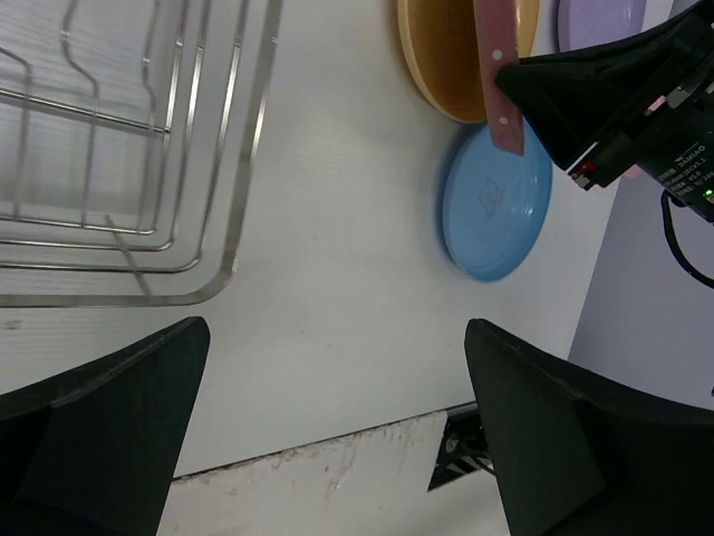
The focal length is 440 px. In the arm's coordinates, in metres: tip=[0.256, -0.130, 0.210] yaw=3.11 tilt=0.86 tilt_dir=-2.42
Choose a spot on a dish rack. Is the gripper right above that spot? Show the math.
Dish rack: at (132, 99)
Where the gripper would land: (155, 224)
Gap right in the image ≈ -0.002 m
Gap up in the image ≈ 0.079 m
Image right, in the arm's axes = (cos(yaw), sin(yaw)) = (cos(3.11), sin(3.11)) = (-1.000, 0.032)
Image up, in the arm's axes = (-sin(yaw), cos(yaw)) = (-0.032, -1.000)
Move = gap right · image right + gap up · image up = -0.002 · (-1.000, 0.032) + 0.079 · (-0.032, -1.000) = (-0.001, -0.079) m
New position = tip + move = (0.256, -0.130) + (-0.001, -0.079) = (0.255, -0.209) m
Distance to move = √((-0.001)² + (-0.079)²) = 0.079 m
Lined up (within 0.02 m)? 0.079 ≥ 0.02, so no
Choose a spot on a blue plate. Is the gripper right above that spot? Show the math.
Blue plate: at (497, 192)
Where the gripper would land: (155, 224)
Gap right in the image ≈ 0.385 m
Gap up in the image ≈ -0.015 m, after correcting for the viewing angle (in raw pixels, the point is above the landing spot)
Image right, in the arm's axes = (cos(yaw), sin(yaw)) = (cos(3.11), sin(3.11)) = (-1.000, 0.032)
Image up, in the arm's axes = (-sin(yaw), cos(yaw)) = (-0.032, -1.000)
Move = gap right · image right + gap up · image up = 0.385 · (-1.000, 0.032) + (-0.015) · (-0.032, -1.000) = (-0.385, 0.027) m
New position = tip + move = (0.256, -0.130) + (-0.385, 0.027) = (-0.129, -0.103) m
Distance to move = √((-0.385)² + 0.027²) = 0.386 m
Lined up (within 0.02 m)? 0.386 ≥ 0.02, so no
